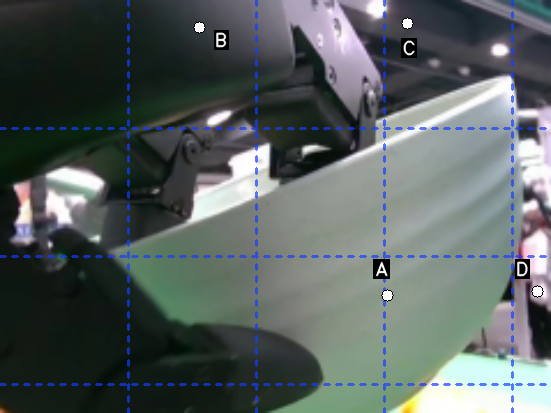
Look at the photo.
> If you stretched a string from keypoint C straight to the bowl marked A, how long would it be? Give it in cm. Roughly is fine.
My estimate is 428 centimeters.
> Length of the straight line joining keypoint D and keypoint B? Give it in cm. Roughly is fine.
Close to 282 centimeters.
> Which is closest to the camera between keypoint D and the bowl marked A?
The closer one is the bowl marked A.
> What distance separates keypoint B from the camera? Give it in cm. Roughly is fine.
Estimated at 7 centimeters.
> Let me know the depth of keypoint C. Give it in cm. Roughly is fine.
399 centimeters or so.
